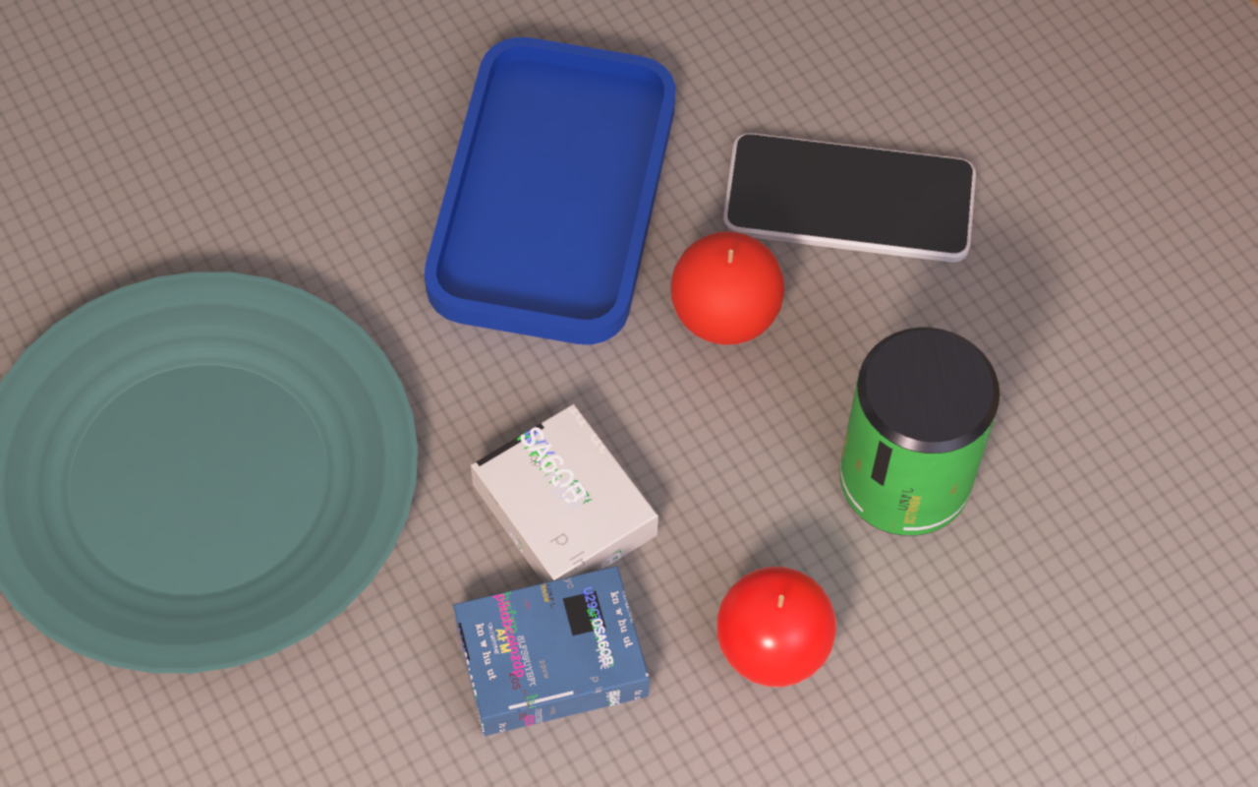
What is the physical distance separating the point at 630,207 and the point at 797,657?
12.47 inches

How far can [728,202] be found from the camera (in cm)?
138.7

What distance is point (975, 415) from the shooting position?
120.7cm

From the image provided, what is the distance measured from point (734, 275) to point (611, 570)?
180mm

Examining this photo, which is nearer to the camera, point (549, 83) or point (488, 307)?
point (488, 307)

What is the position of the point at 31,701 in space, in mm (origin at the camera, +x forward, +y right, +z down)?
(1244, -316, 163)

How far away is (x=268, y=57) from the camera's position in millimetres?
1442

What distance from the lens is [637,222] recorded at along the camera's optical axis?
4.492 feet

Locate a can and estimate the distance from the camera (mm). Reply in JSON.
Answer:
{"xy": [917, 430], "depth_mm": 1203}

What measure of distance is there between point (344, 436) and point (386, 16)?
0.297 meters

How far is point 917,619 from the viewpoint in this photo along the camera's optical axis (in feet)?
4.175

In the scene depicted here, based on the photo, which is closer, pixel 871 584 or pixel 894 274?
pixel 871 584

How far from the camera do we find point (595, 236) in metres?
1.381

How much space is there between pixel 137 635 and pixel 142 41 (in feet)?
1.313

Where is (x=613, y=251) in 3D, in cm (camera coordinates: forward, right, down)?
(137.6, -0.9, -8.3)

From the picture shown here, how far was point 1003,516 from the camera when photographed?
1302 millimetres

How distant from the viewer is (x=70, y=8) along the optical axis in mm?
1458

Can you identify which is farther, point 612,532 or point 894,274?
point 894,274
